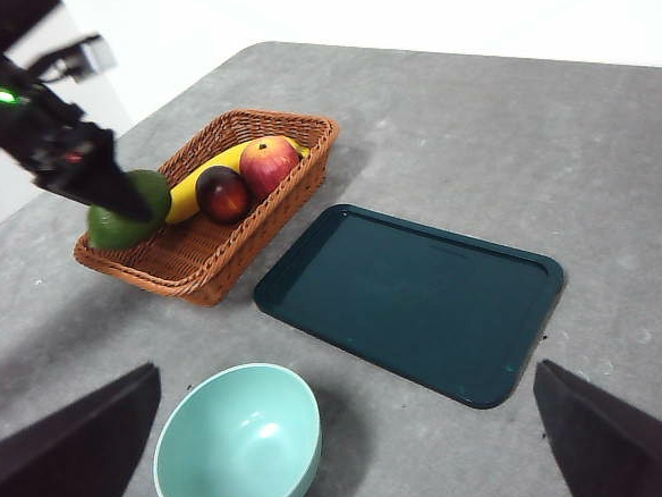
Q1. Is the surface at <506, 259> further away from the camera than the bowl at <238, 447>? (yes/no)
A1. Yes

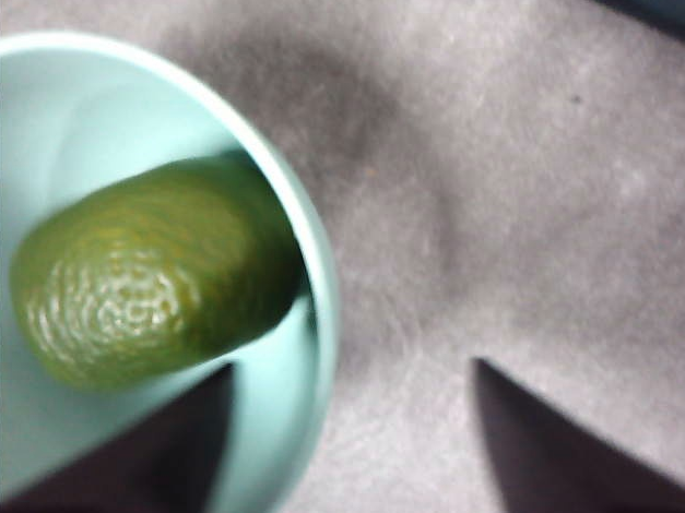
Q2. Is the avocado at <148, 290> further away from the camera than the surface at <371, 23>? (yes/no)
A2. No

